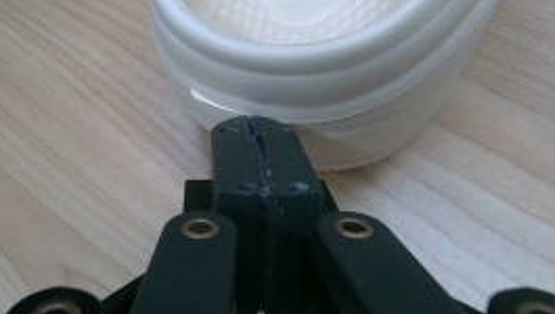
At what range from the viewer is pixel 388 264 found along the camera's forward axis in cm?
6.8

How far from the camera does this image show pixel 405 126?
12.1 cm

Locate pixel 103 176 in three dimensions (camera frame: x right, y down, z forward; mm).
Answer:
(-61, 7, 154)

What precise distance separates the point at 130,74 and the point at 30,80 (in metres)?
0.044

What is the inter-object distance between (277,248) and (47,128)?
0.405 feet

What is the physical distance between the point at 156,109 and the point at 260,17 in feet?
0.198

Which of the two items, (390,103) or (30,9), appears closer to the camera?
(390,103)

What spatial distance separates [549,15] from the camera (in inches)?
6.45

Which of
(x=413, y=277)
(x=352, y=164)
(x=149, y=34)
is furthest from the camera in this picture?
(x=149, y=34)

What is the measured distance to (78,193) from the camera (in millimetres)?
152

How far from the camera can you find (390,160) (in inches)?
5.86

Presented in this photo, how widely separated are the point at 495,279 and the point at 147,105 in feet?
0.400

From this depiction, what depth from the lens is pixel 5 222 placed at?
0.150 m

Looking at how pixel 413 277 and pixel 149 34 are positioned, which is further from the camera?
pixel 149 34

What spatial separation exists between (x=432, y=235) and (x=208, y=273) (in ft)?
0.308

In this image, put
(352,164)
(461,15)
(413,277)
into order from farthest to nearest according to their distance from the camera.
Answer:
(352,164)
(461,15)
(413,277)

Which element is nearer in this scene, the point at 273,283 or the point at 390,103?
the point at 273,283

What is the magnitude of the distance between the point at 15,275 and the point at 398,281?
13.2 centimetres

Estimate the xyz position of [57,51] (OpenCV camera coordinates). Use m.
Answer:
(-0.091, -0.044, 0.176)

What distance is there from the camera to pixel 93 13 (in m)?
0.182

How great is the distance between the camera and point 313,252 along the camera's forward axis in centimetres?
7.7

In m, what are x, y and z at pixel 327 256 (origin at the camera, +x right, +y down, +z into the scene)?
(0.007, 0.015, 0.071)

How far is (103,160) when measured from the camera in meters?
0.156
